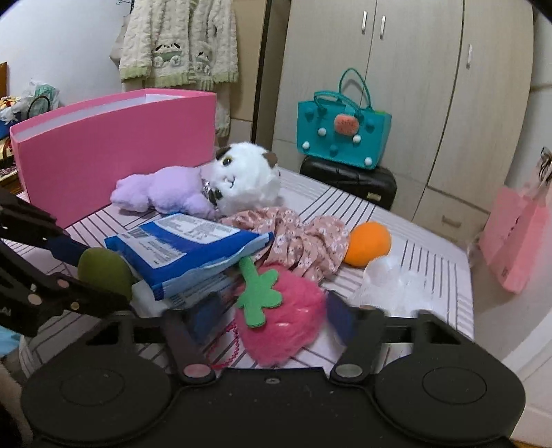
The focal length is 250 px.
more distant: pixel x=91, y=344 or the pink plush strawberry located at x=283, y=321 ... The pink plush strawberry located at x=283, y=321.
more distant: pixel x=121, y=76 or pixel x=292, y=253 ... Pixel x=121, y=76.
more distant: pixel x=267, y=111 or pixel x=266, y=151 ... Pixel x=267, y=111.
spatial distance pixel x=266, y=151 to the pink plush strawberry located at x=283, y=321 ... 0.171 metres.
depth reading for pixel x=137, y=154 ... 0.268 metres.
